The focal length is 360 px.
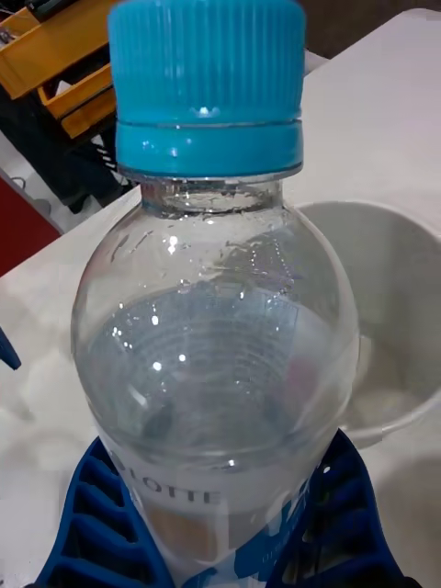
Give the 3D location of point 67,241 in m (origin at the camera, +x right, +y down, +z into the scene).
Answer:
(-0.329, -0.123, 0.794)

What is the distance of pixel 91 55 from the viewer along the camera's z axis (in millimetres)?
1030

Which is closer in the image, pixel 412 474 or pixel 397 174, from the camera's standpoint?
pixel 412 474

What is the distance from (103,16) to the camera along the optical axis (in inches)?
38.50

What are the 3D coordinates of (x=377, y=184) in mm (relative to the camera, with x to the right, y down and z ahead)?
(271, -190, 607)

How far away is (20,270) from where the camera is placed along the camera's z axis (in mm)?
796

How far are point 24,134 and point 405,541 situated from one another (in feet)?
6.910

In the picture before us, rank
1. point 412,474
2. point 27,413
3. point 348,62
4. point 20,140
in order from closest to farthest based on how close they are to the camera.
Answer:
point 412,474 → point 27,413 → point 348,62 → point 20,140

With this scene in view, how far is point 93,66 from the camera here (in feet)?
3.427

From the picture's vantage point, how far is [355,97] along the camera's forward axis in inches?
29.09

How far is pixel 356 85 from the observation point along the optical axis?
75.7 cm

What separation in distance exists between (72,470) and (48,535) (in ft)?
0.264

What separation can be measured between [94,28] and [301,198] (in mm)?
826

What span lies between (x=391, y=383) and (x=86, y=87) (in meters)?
1.047

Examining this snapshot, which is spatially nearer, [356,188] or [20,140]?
[356,188]

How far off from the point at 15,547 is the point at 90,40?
118.3 centimetres

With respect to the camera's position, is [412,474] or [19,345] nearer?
[412,474]

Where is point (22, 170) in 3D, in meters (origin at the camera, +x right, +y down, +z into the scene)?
(-1.368, -0.890, 2.518)

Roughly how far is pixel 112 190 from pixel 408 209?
1693 mm

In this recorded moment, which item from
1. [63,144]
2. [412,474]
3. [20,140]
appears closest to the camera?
[412,474]

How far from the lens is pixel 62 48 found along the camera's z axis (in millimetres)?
989

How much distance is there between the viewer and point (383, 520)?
0.379 meters

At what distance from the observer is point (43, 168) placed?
1.963 m
